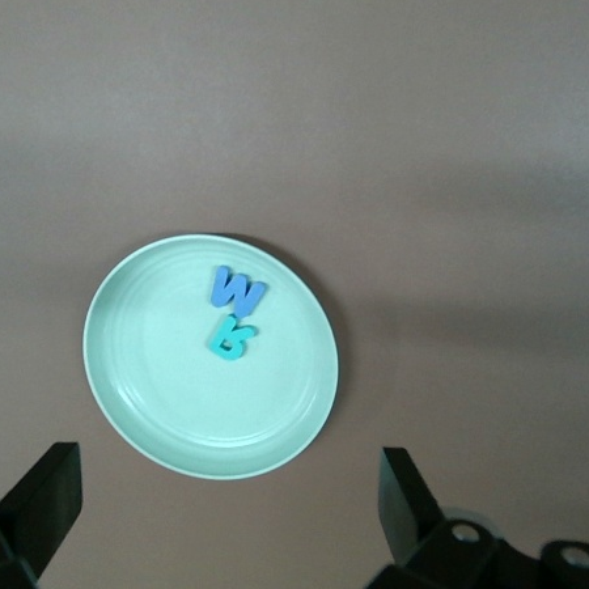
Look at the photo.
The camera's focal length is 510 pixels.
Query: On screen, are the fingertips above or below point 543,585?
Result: Above
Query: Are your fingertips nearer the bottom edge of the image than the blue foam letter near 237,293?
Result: Yes
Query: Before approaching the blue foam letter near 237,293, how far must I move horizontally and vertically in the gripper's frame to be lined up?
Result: Left by 9 mm / up by 33 mm
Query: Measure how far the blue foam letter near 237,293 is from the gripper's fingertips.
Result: Around 225 mm
